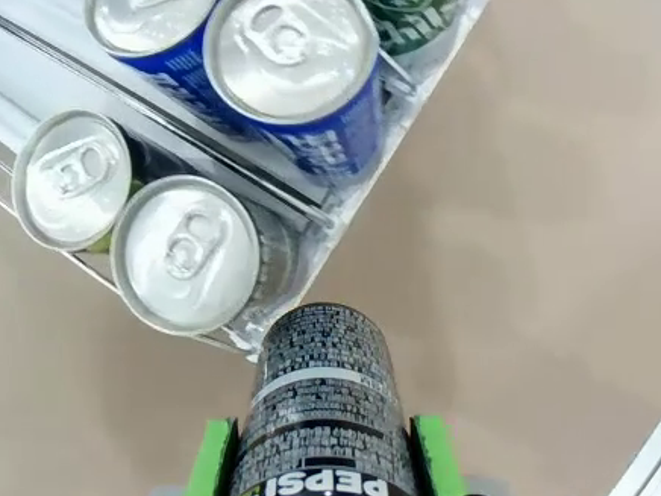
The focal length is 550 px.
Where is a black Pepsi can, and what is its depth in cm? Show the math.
Location: (322, 408)
Opposite edges: (235, 465), (413, 465)
Apparent size = 413 − 235 = 178 px
Physical size ≈ 4.2 cm
Depth = focal length × physical size / apparent size = 550 × 4.2 / 178 = 13.0 cm
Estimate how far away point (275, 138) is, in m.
0.176
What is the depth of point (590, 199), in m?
0.280
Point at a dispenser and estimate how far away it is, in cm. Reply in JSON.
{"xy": [23, 12], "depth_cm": 31.0}
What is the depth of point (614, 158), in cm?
27.7
